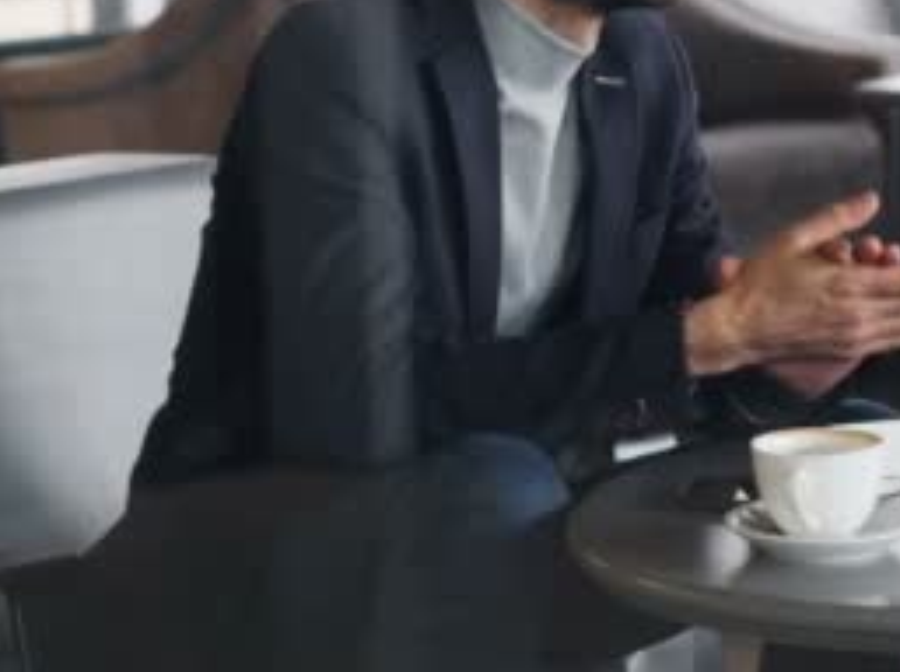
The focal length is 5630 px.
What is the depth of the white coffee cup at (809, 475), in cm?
384.0
